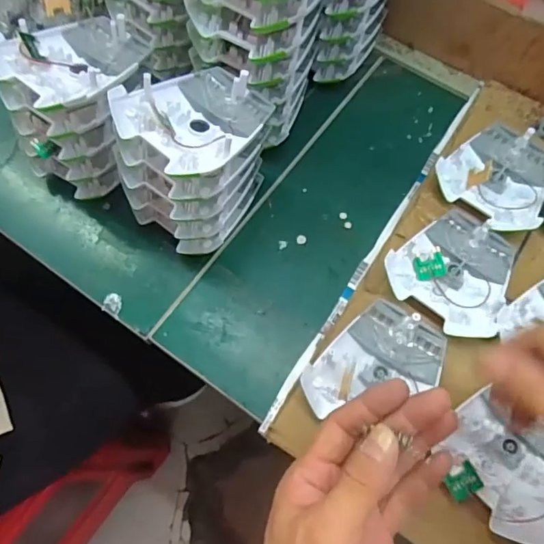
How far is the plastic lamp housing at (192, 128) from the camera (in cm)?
37.3
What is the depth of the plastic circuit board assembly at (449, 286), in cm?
41.8
